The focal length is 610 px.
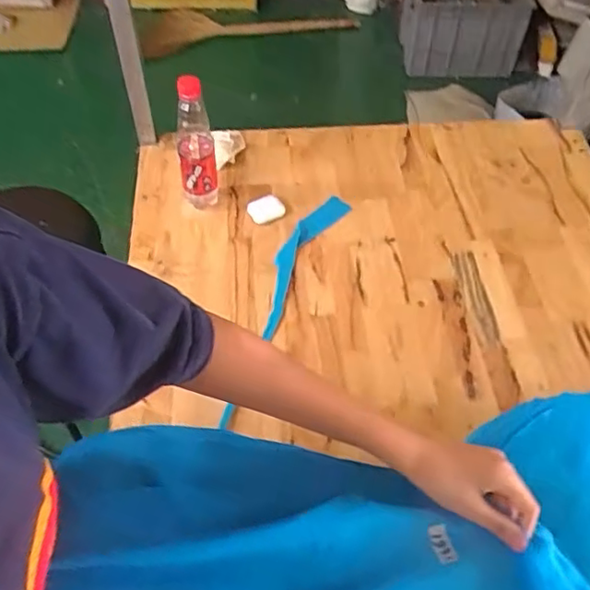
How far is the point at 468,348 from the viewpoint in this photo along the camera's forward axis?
81.2 cm

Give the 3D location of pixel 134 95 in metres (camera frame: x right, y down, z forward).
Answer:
(-0.271, -0.337, 1.024)

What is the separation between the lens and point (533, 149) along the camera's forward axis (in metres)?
1.089

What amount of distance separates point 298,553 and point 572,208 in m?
0.752

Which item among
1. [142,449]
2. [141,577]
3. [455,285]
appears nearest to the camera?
[141,577]

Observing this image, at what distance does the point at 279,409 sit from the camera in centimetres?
54.3

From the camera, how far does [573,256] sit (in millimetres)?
929

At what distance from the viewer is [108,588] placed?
0.500 m

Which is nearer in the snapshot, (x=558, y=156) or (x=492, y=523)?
(x=492, y=523)

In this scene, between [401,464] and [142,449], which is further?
[142,449]

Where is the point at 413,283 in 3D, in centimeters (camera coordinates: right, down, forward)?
(17.4, -1.7, 89.2)

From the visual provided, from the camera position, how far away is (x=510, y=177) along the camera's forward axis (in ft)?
3.473

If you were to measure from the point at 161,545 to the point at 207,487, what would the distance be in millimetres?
64

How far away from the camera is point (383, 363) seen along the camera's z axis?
826 millimetres

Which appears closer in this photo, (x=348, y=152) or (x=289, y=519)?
(x=289, y=519)

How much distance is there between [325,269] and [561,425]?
0.397 m

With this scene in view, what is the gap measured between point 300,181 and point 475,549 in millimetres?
675

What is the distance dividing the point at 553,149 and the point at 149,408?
2.730ft

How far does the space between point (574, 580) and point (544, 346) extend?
36.9 centimetres

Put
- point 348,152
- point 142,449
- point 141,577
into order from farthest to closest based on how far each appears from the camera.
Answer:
point 348,152 → point 142,449 → point 141,577

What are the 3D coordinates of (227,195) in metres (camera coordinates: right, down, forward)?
(-0.112, -0.163, 1.000)

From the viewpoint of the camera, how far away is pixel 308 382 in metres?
0.525

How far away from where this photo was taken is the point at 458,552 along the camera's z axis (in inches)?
20.56
